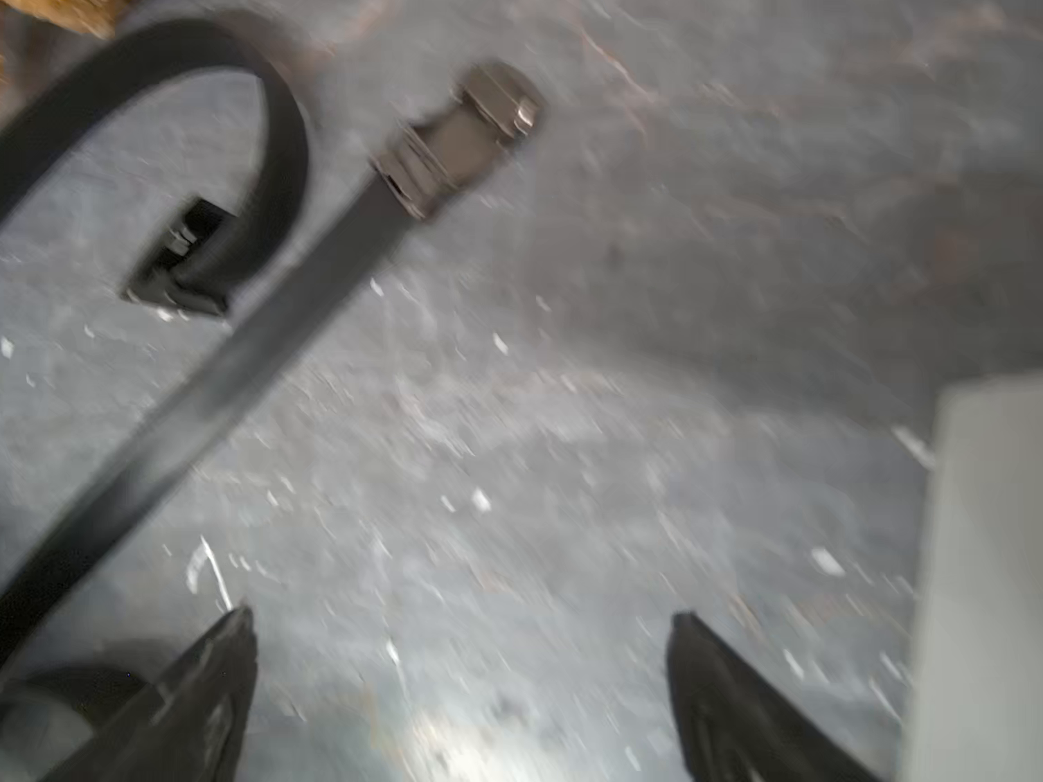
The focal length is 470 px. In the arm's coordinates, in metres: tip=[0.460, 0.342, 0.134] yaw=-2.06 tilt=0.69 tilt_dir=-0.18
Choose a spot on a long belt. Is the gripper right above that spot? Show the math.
Long belt: at (438, 154)
Spot straight below the gripper: (540, 542)
Offset right in the image ≈ -0.046 m
Offset up in the image ≈ 0.173 m
Image right, in the arm's axes = (cos(yaw), sin(yaw)) = (cos(-2.06), sin(-2.06)) = (-0.470, -0.883)
Image up, in the arm's axes = (-sin(yaw), cos(yaw)) = (0.883, -0.470)
Move = offset right · image right + offset up · image up = -0.046 · (-0.470, -0.883) + 0.173 · (0.883, -0.470) = (0.174, -0.041) m
Goal = tip + move = (0.460, 0.342) + (0.174, -0.041) = (0.634, 0.301) m
Distance to move = √(0.174² + (-0.041)²) = 0.179 m
Lined up (within 0.02 m)? 0.179 ≥ 0.02, so no
